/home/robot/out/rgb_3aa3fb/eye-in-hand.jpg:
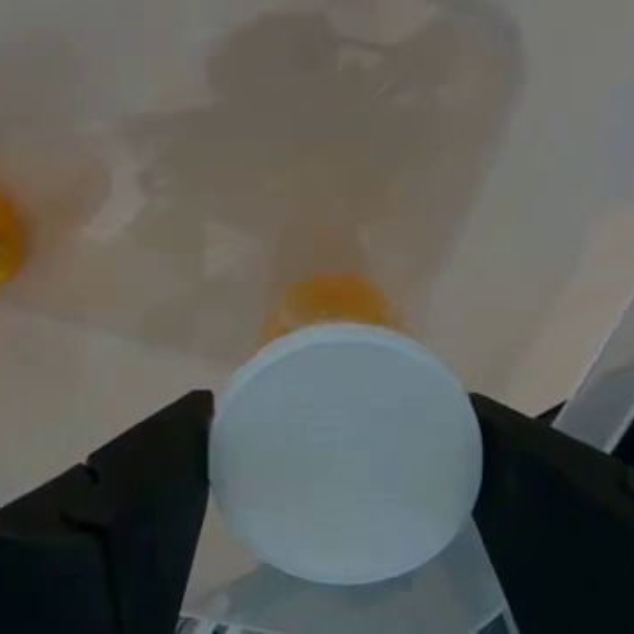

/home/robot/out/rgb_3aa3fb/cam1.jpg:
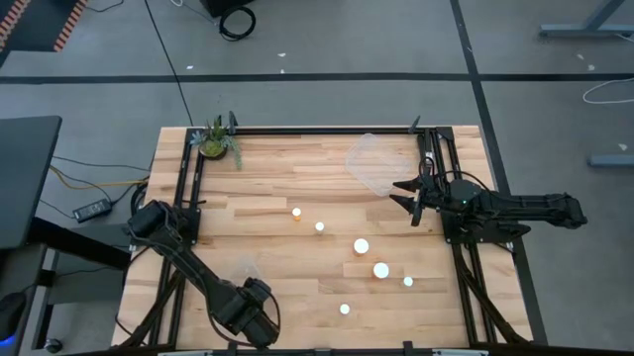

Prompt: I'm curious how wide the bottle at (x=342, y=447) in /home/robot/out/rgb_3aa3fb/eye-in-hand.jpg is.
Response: approximately 4.4 cm

